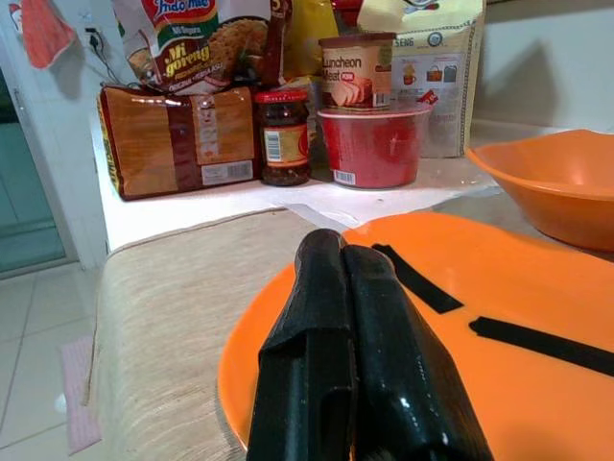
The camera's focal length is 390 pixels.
The depth of the point at (591, 371) is 17.4 centimetres.
The depth of the point at (389, 318) is 6.6 centimetres.
The depth of the point at (276, 283) is 23.2 centimetres.
The depth of the point at (179, 219) is 39.6 centimetres.
The depth of the point at (140, 208) is 43.4 centimetres.
The depth of the point at (347, 207) is 40.3 centimetres.
Measured from the camera, the point at (308, 49) is 51.3 centimetres away.
